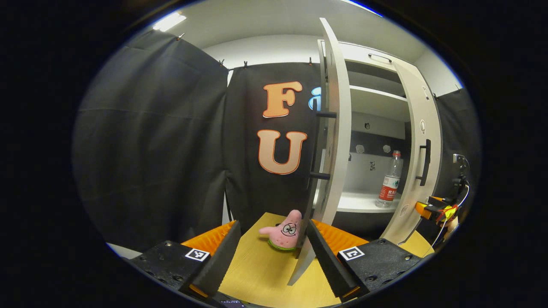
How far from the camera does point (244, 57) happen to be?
1095mm

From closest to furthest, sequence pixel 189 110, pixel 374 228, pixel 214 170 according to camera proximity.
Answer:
pixel 374 228, pixel 189 110, pixel 214 170

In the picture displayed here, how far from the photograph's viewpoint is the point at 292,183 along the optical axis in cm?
90.9

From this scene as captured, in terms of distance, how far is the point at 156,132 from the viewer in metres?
0.48

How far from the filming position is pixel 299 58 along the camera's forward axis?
37.38 inches

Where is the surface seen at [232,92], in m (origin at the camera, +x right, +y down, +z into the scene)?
(-0.354, -0.628, 1.034)

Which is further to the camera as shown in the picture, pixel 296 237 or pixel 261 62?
pixel 261 62

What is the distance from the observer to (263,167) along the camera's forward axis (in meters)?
0.97

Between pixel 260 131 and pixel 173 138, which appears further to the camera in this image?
pixel 260 131

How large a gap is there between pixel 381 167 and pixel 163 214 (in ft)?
3.93

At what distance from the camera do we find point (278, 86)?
0.96 m

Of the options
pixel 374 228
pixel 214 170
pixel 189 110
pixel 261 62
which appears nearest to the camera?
pixel 374 228

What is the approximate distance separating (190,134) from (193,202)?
0.47 meters

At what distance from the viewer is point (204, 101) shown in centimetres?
77.9

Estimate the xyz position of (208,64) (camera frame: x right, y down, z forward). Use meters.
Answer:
(-0.502, -0.803, 0.747)

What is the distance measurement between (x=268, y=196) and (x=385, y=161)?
32.52 inches

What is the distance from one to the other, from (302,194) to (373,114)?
732 millimetres

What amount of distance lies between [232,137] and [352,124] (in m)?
0.82

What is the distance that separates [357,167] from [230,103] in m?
1.04

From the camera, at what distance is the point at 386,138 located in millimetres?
551

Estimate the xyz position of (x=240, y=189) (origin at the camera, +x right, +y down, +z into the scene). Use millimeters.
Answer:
(-253, 294, 1011)

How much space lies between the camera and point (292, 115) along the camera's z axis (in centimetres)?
90.6

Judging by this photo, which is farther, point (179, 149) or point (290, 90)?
point (290, 90)
